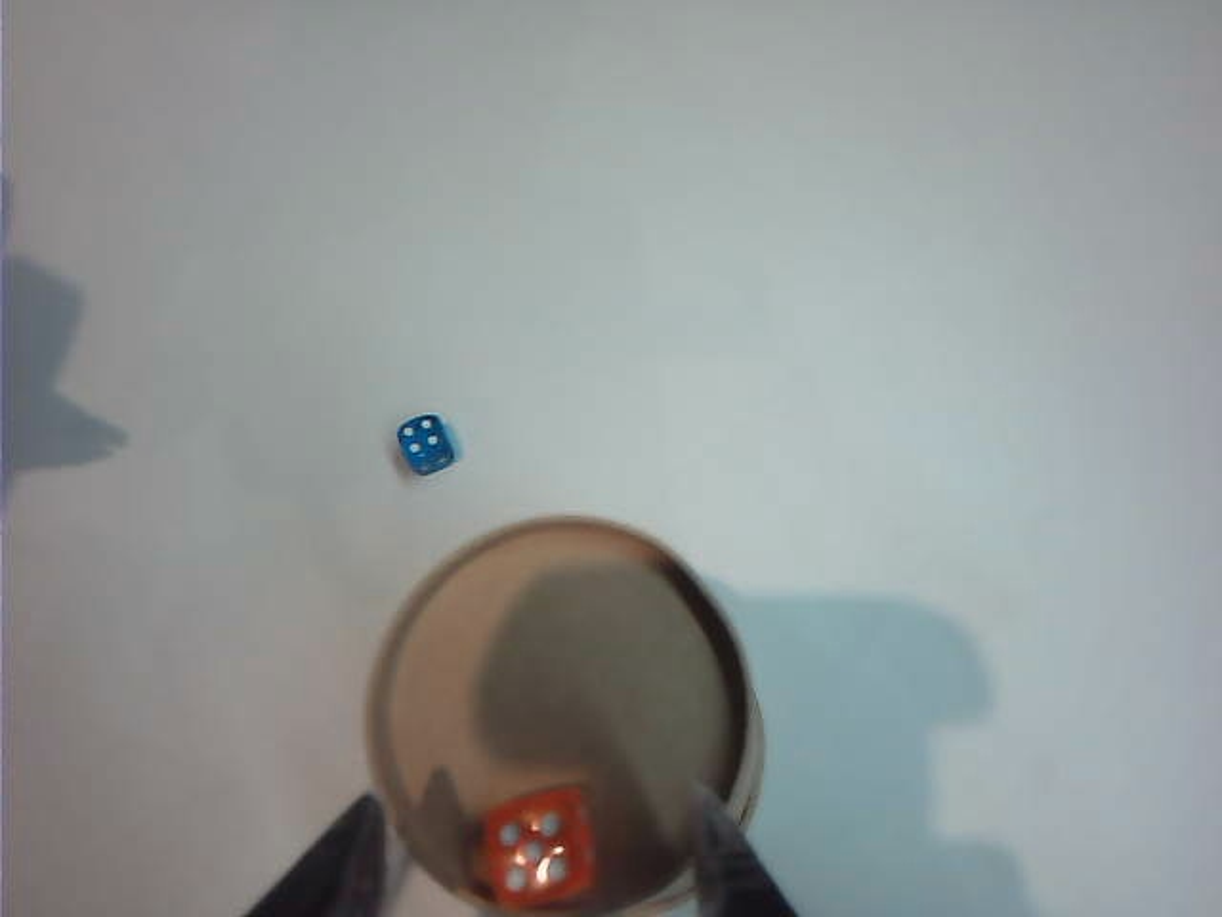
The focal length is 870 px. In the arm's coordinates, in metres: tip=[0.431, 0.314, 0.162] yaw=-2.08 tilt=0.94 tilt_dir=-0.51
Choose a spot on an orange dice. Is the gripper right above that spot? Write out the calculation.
Orange dice: pixel (537, 835)
Going straight down, the gripper lands at: (558, 798)
Offset right in the picture: about -0.002 m
Offset up in the picture: about -0.005 m
Picture right, in the arm's axes = (cos(yaw), sin(yaw)) = (cos(-2.08), sin(-2.08)) = (-0.487, -0.873)
Picture up, in the arm's axes = (-sin(yaw), cos(yaw)) = (0.873, -0.487)
Move = offset right * picture right + offset up * picture up = -0.002 * (-0.487, -0.873) + (-0.005) * (0.873, -0.487) = (-0.003, 0.004) m
New position = tip + move = (0.431, 0.314) + (-0.003, 0.004) = (0.428, 0.318) m
Length of the move = sqrt((-0.003)^2 + 0.004^2) = 0.005 m
Lined up (within 0.02 m)? 0.005 < 0.02, so yes
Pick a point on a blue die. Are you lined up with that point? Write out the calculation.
Blue die: pixel (426, 447)
Going straight down, the gripper lands at: (558, 798)
Offset right in the picture: about -0.043 m
Offset up in the picture: about 0.084 m
Picture right, in the arm's axes = (cos(yaw), sin(yaw)) = (cos(-2.08), sin(-2.08)) = (-0.487, -0.873)
Picture up, in the arm's axes = (-sin(yaw), cos(yaw)) = (0.873, -0.487)
Move = offset right * picture right + offset up * picture up = -0.043 * (-0.487, -0.873) + 0.084 * (0.873, -0.487) = (0.094, -0.003) m
New position = tip + move = (0.431, 0.314) + (0.094, -0.003) = (0.525, 0.311) m
Length of the move = sqrt(0.094^2 + (-0.003)^2) = 0.094 m
Lined up (within 0.02 m)? 0.094 >= 0.02, so no
